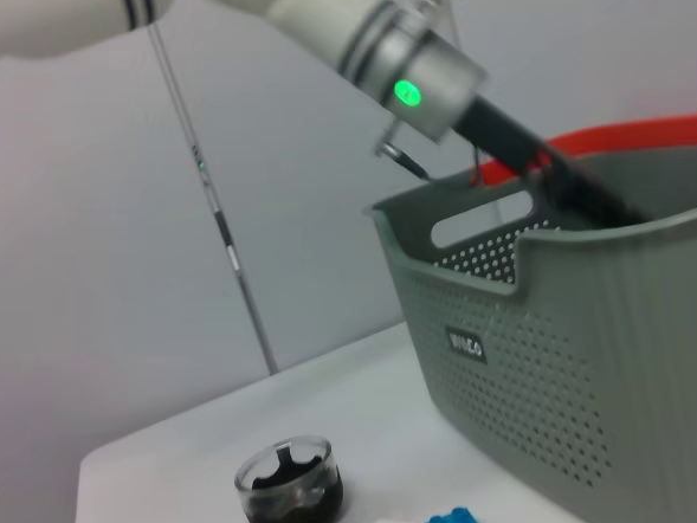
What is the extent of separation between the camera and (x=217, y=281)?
0.88 meters

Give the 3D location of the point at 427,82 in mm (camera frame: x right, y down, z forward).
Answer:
(53, -119, 475)

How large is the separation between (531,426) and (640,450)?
0.10 metres

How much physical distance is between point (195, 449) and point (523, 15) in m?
0.58

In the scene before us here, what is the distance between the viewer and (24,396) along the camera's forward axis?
0.85 meters

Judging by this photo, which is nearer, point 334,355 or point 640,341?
point 640,341

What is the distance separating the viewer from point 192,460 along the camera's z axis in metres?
0.73

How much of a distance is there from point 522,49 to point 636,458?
0.55 metres

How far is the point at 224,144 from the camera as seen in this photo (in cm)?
85.8

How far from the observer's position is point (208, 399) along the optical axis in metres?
0.90

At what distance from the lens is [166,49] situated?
2.701ft

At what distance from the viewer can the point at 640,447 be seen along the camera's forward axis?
36.7 cm

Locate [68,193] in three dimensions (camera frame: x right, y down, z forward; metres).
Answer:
(-0.318, -0.077, 0.825)

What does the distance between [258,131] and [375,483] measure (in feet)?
1.51

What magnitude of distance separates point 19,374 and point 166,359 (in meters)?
0.16

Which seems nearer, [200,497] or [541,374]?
[541,374]

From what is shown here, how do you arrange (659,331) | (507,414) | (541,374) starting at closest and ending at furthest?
1. (659,331)
2. (541,374)
3. (507,414)

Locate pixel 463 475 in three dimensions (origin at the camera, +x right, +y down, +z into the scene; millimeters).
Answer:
(88, 163, 549)

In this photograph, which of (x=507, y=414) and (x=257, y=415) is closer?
(x=507, y=414)

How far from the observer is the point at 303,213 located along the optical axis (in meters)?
0.90

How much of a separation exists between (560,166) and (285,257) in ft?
1.53

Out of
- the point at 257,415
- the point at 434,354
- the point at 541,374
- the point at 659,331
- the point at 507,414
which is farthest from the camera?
the point at 257,415

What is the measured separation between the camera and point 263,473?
22.62 inches
